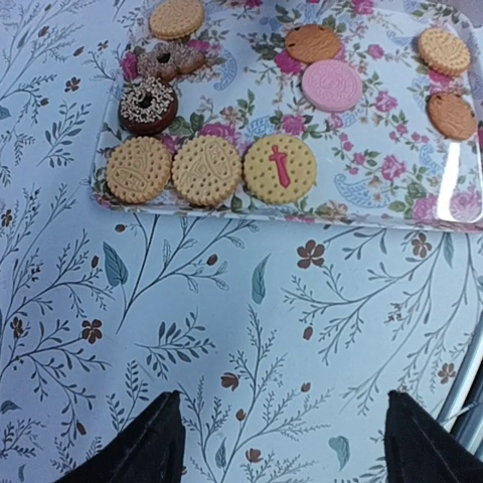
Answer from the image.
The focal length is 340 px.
Prompt: I'm trying to aim at the flowery tray at (391, 173) — tell me the sideways and up/down shift. Answer in inches.
Response: Shift 2.9 inches right and 1.1 inches up.

Prompt: I'm trying to aim at the pink cookie at (331, 85) — tell me the sideways and up/down shift. Answer in inches.
Response: Shift 1.4 inches right and 3.4 inches up.

Prompt: Question for the scene: gripper goes 10 inches ahead in its facing direction — is the pink cookie at (331, 85) still beyond it?
Response: no

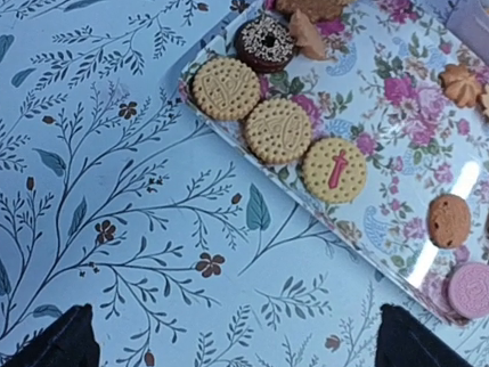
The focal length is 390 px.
Prompt: Question for the scene: gripper goes 5.4 inches ahead in its facing direction — is the flowered tray at (376, 97) still beyond it?
Response: yes

